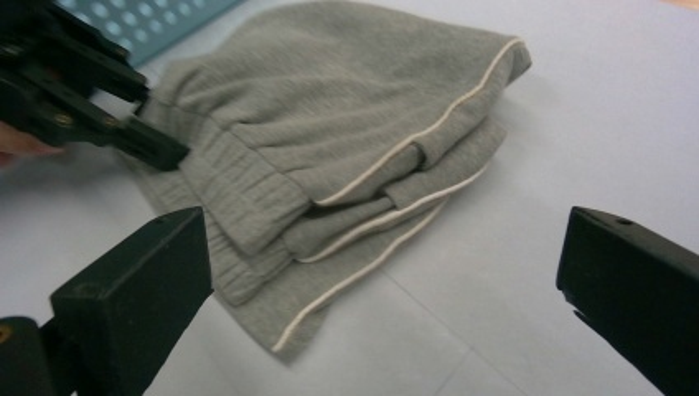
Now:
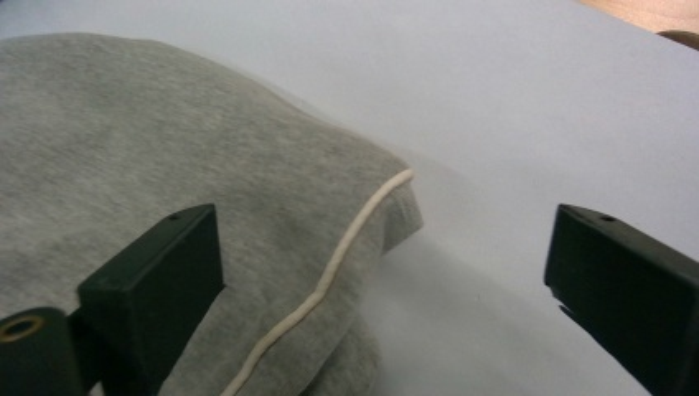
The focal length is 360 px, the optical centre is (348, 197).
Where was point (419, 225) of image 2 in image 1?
[530, 63]
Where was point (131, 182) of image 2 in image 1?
[357, 64]
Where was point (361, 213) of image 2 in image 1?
[501, 51]
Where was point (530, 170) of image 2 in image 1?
[589, 74]
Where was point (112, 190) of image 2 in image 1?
[348, 68]
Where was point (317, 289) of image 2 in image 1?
[480, 83]
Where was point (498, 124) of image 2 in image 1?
[567, 52]
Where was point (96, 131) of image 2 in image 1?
[333, 44]
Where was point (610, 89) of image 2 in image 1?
[644, 32]
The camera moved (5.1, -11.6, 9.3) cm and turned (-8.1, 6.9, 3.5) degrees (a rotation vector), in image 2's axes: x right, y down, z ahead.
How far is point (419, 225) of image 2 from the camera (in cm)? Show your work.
In image 1: (530, 63)
Lens distortion: small
Without the rotation = (530, 63) rotated by (8.1, -6.9, -3.5) degrees = (478, 0)
Shift in y = 0 - 225 = -225 px
Pixels from centre = 0 - 197 = -197 px
Depth = (focal length * move down - pixels from centre * move ahead) / shift = (360 * (-11.6) - (-197) * 9.3) / (-225) = (-4176 - (-1832.1)) / (-225) = -2343.9 / (-225) = 10.4 cm
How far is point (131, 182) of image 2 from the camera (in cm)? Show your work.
In image 1: (357, 64)
Lens distortion: small
Without the rotation = (357, 64) rotated by (8.1, -6.9, -3.5) degrees = (302, 3)
Shift in y = 3 - 182 = -179 px
Pixels from centre = 3 - 197 = -194 px
Depth = (focal length * move down - pixels from centre * move ahead) / shift = (360 * (-11.6) - (-194) * 9.3) / (-179) = (-4176 - (-1804.2)) / (-179) = -2371.8 / (-179) = 13.3 cm
